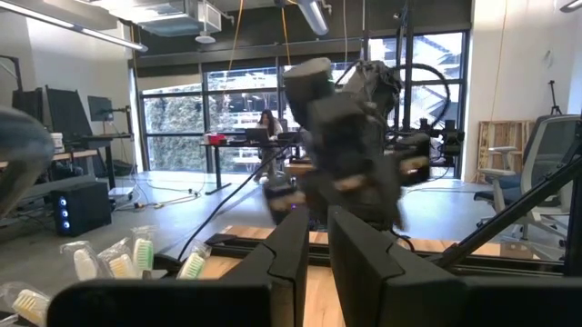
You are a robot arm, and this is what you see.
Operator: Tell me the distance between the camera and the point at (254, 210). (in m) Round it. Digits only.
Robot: 3.6
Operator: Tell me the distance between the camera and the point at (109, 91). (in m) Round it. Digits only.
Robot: 4.8
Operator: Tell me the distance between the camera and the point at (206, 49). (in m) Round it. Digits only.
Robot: 4.8
